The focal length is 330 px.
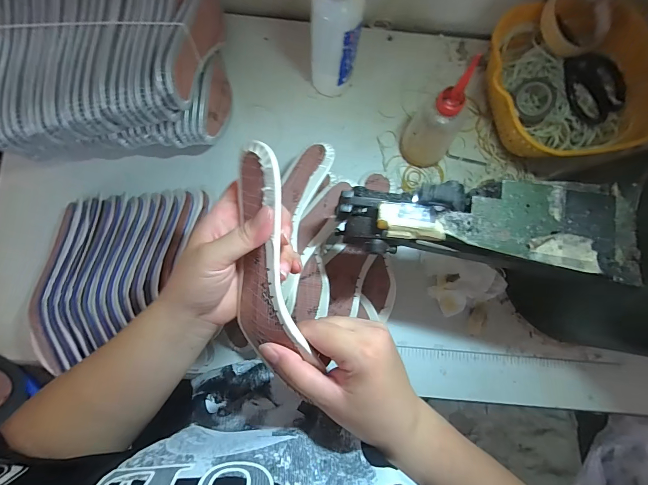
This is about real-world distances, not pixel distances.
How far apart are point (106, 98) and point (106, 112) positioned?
0.045 ft

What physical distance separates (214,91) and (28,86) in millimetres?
186

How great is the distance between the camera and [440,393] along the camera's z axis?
435mm

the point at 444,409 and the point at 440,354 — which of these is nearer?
the point at 440,354

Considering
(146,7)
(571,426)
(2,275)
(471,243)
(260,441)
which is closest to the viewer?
(260,441)

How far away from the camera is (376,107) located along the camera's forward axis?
1.606ft

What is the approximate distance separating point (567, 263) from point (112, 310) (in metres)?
0.458

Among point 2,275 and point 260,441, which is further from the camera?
point 2,275

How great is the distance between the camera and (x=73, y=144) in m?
0.410

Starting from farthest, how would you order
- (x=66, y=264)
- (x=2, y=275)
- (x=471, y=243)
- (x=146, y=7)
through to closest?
(x=2, y=275) → (x=66, y=264) → (x=146, y=7) → (x=471, y=243)

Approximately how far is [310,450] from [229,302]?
5.24 inches

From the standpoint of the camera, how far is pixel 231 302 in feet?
0.921

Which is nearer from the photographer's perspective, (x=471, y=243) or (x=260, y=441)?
(x=260, y=441)

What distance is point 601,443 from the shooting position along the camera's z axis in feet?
3.568

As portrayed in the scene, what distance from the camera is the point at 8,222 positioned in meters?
0.442

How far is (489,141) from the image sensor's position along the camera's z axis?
486 millimetres

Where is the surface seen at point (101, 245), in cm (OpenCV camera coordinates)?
(-27.0, 0.4, 39.8)

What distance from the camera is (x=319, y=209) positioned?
39.8cm

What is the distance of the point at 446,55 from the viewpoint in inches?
19.77

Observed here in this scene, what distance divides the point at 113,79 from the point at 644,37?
62.7 cm

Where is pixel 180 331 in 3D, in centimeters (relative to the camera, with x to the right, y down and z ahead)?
(-11.5, 7.2, 26.1)

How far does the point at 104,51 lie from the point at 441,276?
0.464m

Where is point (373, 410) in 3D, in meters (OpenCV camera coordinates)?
(0.035, 0.120, 0.232)
